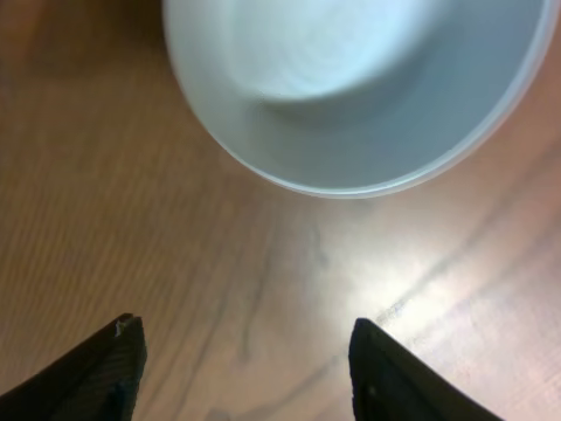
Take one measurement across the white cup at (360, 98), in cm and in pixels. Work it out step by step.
Real span ~ 14.7 cm
Endpoints: (187, 98), (519, 98)
Span in pixels = 519 - 187 = 332 px
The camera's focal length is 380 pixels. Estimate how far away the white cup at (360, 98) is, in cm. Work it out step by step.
Depth = focal length * real span / span in pixels = 380 * 14.7 / 332 = 16.8 cm
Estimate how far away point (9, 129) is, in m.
0.189
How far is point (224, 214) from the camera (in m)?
0.195
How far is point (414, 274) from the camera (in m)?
0.197
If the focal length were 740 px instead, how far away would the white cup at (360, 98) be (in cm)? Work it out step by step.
Depth = focal length * real span / span in pixels = 740 * 14.7 / 332 = 32.8 cm
